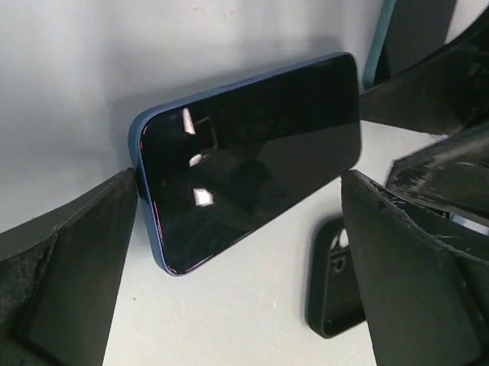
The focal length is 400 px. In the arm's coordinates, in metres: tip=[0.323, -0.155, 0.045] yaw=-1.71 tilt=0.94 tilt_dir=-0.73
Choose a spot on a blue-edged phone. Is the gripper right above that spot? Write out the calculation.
Blue-edged phone: pixel (224, 158)
Where the gripper would land: (204, 161)
Error right in the image: about 0.010 m
Error up in the image: about -0.001 m
Image right, in the arm's axes = (cos(yaw), sin(yaw)) = (cos(-1.71), sin(-1.71)) = (-0.139, -0.990)
Image up, in the arm's axes = (-sin(yaw), cos(yaw)) = (0.990, -0.139)
Move = error right * image right + error up * image up = 0.010 * (-0.139, -0.990) + (-0.001) * (0.990, -0.139) = (-0.002, -0.010) m
Goal = tip + move = (0.323, -0.155) + (-0.002, -0.010) = (0.321, -0.165) m
Distance to move = sqrt((-0.002)^2 + (-0.010)^2) = 0.010 m
Lined up (within 0.02 m)? 0.010 < 0.02, so yes
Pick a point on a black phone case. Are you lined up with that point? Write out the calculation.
Black phone case: pixel (335, 310)
Where the gripper would land: (204, 161)
Error right in the image: about 0.104 m
Error up in the image: about -0.118 m
Image right, in the arm's axes = (cos(yaw), sin(yaw)) = (cos(-1.71), sin(-1.71)) = (-0.139, -0.990)
Image up, in the arm's axes = (-sin(yaw), cos(yaw)) = (0.990, -0.139)
Move = error right * image right + error up * image up = 0.104 * (-0.139, -0.990) + (-0.118) * (0.990, -0.139) = (-0.131, -0.087) m
Goal = tip + move = (0.323, -0.155) + (-0.131, -0.087) = (0.192, -0.242) m
Distance to move = sqrt((-0.131)^2 + (-0.087)^2) = 0.157 m
Lined up (within 0.02 m)? 0.157 >= 0.02, so no
